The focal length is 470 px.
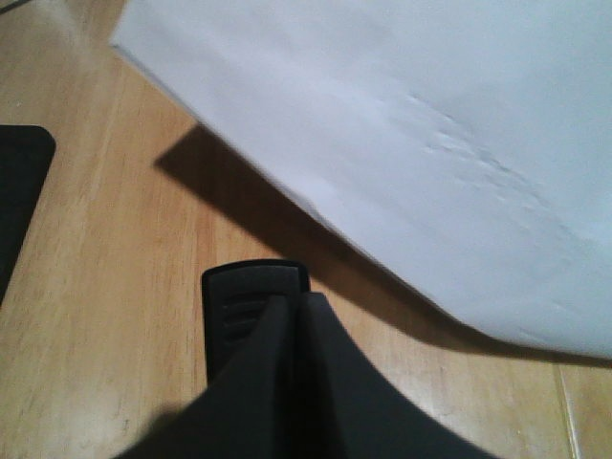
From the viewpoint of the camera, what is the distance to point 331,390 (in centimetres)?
7.5

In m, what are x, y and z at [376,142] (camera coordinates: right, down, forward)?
(0.034, -0.027, 0.191)

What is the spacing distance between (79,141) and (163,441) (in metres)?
0.278

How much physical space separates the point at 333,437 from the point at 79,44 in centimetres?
35.9

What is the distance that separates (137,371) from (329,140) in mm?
143

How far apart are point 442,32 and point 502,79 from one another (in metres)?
0.031

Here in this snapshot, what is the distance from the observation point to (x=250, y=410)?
69 mm

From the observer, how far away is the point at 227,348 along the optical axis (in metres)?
0.137

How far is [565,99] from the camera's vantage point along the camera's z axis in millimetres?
192

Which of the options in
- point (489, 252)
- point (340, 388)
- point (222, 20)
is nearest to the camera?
point (340, 388)

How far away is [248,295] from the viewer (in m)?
0.141

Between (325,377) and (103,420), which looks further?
(103,420)

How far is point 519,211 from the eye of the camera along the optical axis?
201 mm

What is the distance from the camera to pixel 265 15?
0.177 m

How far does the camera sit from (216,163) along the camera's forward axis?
0.277 meters

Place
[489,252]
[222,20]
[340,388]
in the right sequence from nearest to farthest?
[340,388] → [222,20] → [489,252]

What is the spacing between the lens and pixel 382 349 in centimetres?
21.9

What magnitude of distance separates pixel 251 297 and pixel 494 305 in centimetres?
12.0

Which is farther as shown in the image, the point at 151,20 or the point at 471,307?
the point at 471,307

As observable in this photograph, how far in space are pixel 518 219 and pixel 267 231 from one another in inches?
4.78

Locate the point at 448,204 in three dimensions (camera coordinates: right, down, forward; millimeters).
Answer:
(65, -2, 198)

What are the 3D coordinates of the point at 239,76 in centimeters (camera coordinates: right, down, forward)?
(-2.0, -5.1, 18.1)

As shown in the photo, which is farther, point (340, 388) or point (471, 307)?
point (471, 307)
